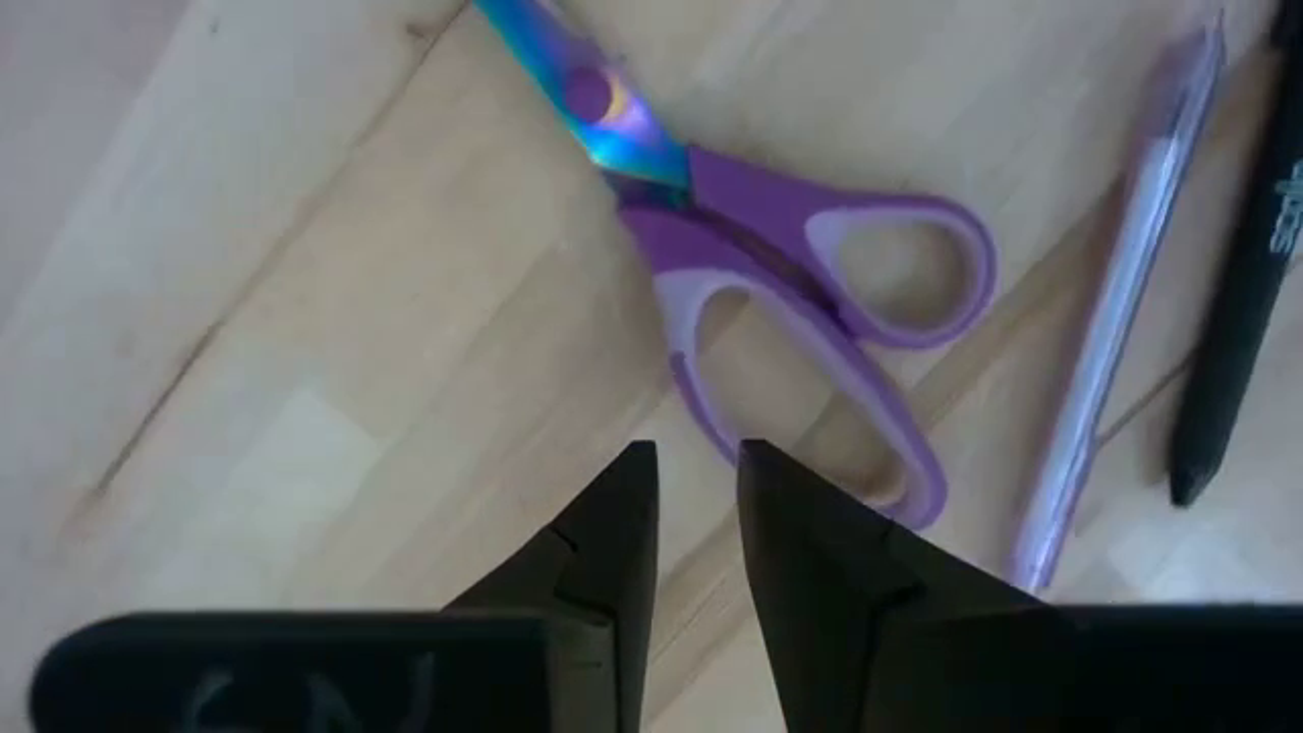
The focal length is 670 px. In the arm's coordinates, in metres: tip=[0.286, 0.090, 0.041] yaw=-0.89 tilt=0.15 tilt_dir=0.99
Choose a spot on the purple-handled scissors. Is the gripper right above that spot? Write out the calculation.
Purple-handled scissors: pixel (817, 306)
Going straight down, the gripper lands at: (706, 406)
Gap right in the image ≈ 0.024 m
Gap up in the image ≈ 0.023 m
Image right, in the arm's axes = (cos(yaw), sin(yaw)) = (cos(-0.89), sin(-0.89)) = (0.629, -0.777)
Image up, in the arm's axes = (-sin(yaw), cos(yaw)) = (0.777, 0.629)
Move = gap right × image right + gap up × image up = 0.024 × (0.629, -0.777) + 0.023 × (0.777, 0.629) = (0.033, -0.004) m
Target = tip + move = (0.286, 0.090) + (0.033, -0.004) = (0.319, 0.086) m
Distance to move = √(0.033² + (-0.004)²) = 0.033 m
Lined up (within 0.02 m)? 0.033 ≥ 0.02, so no
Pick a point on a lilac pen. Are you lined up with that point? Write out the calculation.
Lilac pen: pixel (1130, 306)
Going straight down, the gripper lands at: (706, 406)
Gap right in the image ≈ 0.092 m
Gap up in the image ≈ 0.023 m
Image right, in the arm's axes = (cos(yaw), sin(yaw)) = (cos(-0.89), sin(-0.89)) = (0.629, -0.777)
Image up, in the arm's axes = (-sin(yaw), cos(yaw)) = (0.777, 0.629)
Move = gap right × image right + gap up × image up = 0.092 × (0.629, -0.777) + 0.023 × (0.777, 0.629) = (0.076, -0.057) m
Target = tip + move = (0.286, 0.090) + (0.076, -0.057) = (0.362, 0.033) m
Distance to move = √(0.076² + (-0.057)²) = 0.095 m
Lined up (within 0.02 m)? 0.095 ≥ 0.02, so no
